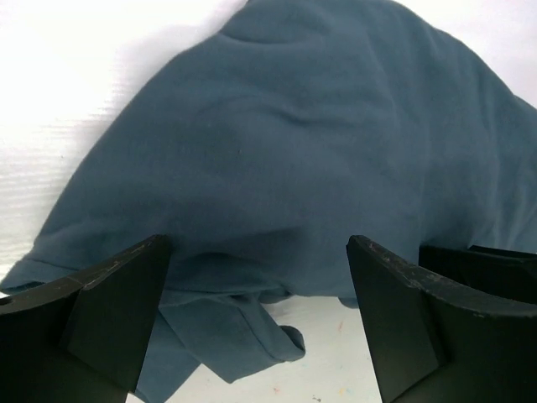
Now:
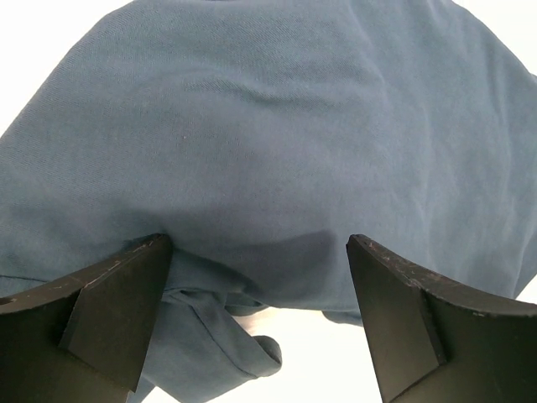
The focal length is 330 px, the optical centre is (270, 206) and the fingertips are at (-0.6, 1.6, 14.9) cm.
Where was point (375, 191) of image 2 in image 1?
[384, 197]
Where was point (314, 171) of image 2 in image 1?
[334, 180]
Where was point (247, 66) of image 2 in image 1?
[287, 94]
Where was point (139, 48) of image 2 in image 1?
[203, 80]
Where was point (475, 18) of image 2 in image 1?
[468, 48]
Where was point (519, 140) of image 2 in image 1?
[505, 153]
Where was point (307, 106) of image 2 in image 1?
[332, 125]
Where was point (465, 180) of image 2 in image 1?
[459, 187]
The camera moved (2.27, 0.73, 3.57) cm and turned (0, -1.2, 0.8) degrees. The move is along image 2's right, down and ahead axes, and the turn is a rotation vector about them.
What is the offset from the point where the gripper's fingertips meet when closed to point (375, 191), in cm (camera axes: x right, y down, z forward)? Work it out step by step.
In image 1: (384, 197)
Lens distortion: small
With the camera's turn undone = (384, 197) rotated by (0, 1.2, -0.8) degrees = (392, 195)
Disparity in x = 392 - 375 = 17 px
Pixels from centre = 392 - 270 = 122 px
Depth = (focal length * move right - pixels from centre * move ahead) / disparity = (330 * 2.27 - 122 * 3.57) / 17 = (749.1 - 435.54) / 17 = 313.56 / 17 = 18.4 cm
Right of the camera = (x - centre x) * depth / focal length = (375 - 270) * 18.4 / 330 = 5.9 cm
Down from the camera = (y - centre y) * depth / focal length = (191 - 206) * 18.4 / 330 = -0.8 cm
From the fingertips = (right, down, depth) - fingertips = (5.9, -0.8, 18.4) - (-0.6, 1.6, 14.9) = (6.5, -2.4, 3.5) cm
Between the fingers? no
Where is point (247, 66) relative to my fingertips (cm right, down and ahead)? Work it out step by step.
In image 1: (287, 94)
Lens distortion: small
With the camera's turn undone = (287, 94) rotated by (0, 1.2, -0.8) degrees = (292, 94)
Disparity in x = 292 - 247 = 45 px
Pixels from centre = 292 - 270 = 22 px
Depth = (focal length * move right - pixels from centre * move ahead) / disparity = (330 * 2.27 - 22 * 3.57) / 45 = (749.1 - 78.54) / 45 = 670.56 / 45 = 14.9 cm
Right of the camera = (x - centre x) * depth / focal length = (247 - 270) * 14.9 / 330 = -1.0 cm
Down from the camera = (y - centre y) * depth / focal length = (66 - 206) * 14.9 / 330 = -6.3 cm
From the fingertips = (right, down, depth) - fingertips = (-1.0, -6.3, 14.9) - (-0.6, 1.6, 14.9) = (-0.4, -7.9, 0.0) cm
Between the fingers? no
